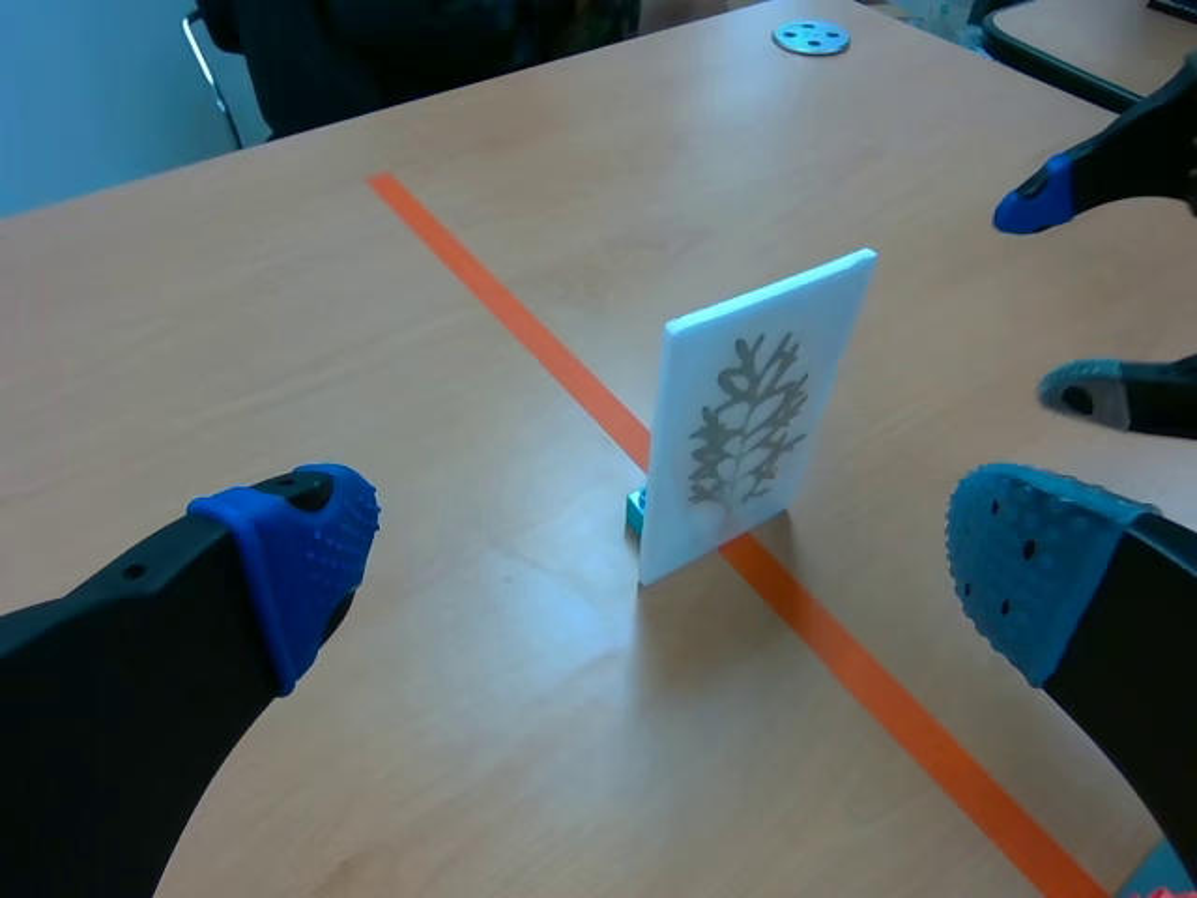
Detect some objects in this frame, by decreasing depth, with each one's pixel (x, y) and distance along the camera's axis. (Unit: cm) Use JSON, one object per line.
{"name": "black office chair", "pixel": [311, 62], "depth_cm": 79.9}
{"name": "metal disc with holes", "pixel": [812, 38], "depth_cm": 73.0}
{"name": "teal plastic stand", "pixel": [634, 515], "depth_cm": 35.1}
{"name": "orange tape strip", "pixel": [1018, 835], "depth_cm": 27.5}
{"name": "white rectangular card", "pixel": [747, 382], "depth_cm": 27.0}

